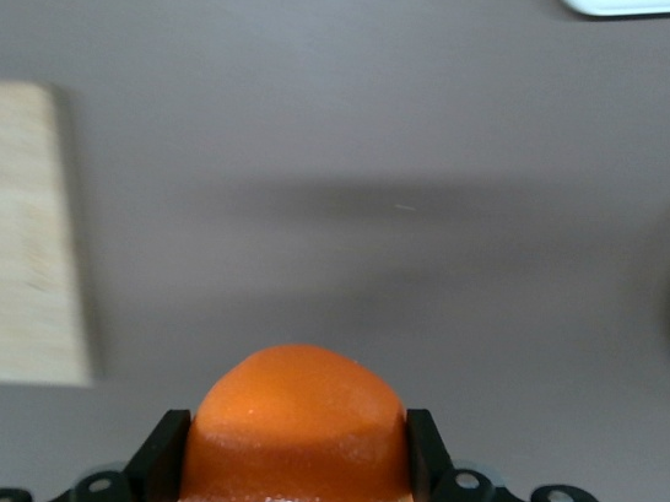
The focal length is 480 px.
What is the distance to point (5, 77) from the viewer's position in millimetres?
329

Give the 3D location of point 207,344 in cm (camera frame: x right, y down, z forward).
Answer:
(-10.5, 7.7, 39.4)

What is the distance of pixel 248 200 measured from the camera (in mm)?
355

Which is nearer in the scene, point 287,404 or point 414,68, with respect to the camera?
point 287,404

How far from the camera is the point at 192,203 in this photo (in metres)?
0.356

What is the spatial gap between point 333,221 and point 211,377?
17.2cm

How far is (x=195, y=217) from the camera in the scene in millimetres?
360

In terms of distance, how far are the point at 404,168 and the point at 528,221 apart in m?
0.103

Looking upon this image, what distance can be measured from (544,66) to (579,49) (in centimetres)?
2.5

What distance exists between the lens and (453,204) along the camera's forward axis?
1.168ft

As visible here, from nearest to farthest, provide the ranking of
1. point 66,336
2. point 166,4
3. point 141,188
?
1. point 166,4
2. point 141,188
3. point 66,336

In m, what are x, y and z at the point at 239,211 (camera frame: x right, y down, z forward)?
(-0.072, -0.030, 0.358)

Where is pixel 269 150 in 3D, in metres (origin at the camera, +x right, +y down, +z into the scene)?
(-0.048, -0.073, 0.344)

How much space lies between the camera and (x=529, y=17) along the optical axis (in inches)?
12.43

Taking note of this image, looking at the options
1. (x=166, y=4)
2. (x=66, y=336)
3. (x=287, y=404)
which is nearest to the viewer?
(x=287, y=404)

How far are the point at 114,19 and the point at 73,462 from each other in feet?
1.254

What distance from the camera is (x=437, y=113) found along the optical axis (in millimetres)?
335

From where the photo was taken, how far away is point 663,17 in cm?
31.5

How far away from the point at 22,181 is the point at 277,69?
202mm

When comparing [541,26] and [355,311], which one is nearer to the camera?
[541,26]

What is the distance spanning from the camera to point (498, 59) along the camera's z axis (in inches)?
12.75

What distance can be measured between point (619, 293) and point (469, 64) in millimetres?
216

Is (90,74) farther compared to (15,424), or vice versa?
(15,424)
